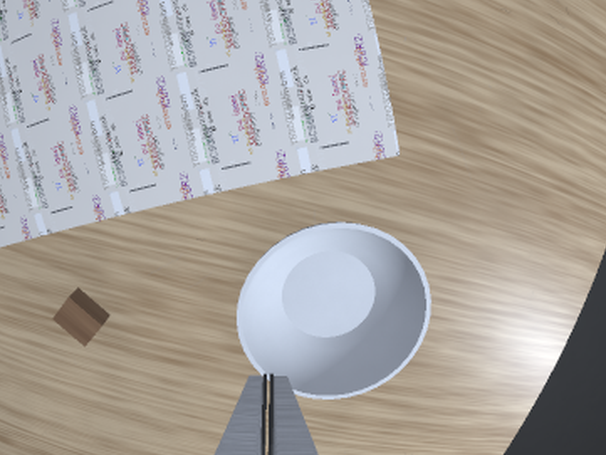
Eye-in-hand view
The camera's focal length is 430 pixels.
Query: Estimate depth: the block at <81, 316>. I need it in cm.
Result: Approx. 25.1 cm.
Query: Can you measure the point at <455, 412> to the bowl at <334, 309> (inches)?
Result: Approx. 5.8 in.
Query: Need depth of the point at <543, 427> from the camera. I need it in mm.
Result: Approx. 1472 mm.
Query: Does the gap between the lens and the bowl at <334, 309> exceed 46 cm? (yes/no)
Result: No.
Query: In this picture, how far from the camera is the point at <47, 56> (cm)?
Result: Approx. 22.3 cm.
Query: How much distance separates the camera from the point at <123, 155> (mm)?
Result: Approx. 244 mm.
